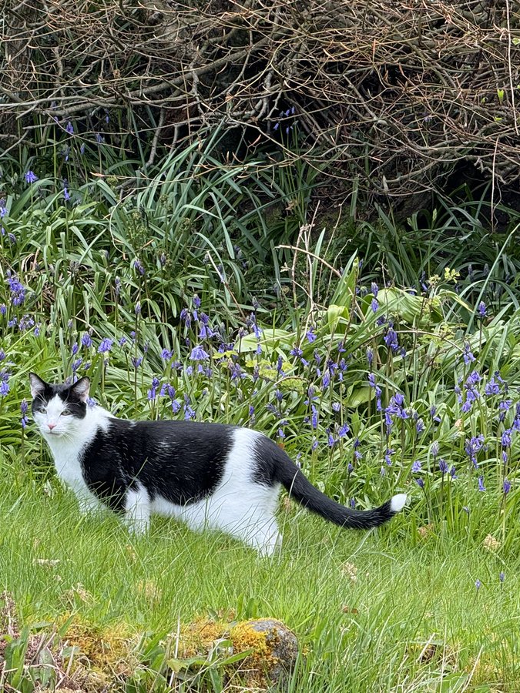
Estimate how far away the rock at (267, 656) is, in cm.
278.1
